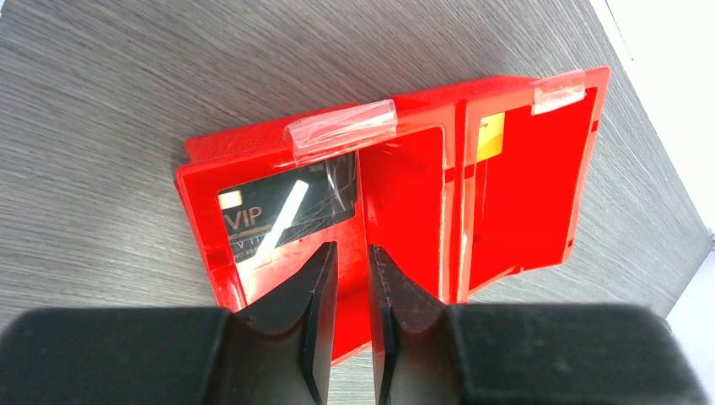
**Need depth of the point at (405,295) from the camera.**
8.7 centimeters.

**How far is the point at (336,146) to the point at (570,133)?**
17.9 centimeters.

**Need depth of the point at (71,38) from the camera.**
14.8 centimeters.

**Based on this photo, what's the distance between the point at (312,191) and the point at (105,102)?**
11.0 centimeters.

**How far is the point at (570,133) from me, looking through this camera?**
23.6 centimeters.

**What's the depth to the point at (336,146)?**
13.6 centimeters.

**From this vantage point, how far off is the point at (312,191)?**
22.0 centimeters.

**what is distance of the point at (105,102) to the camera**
16.1 centimeters.

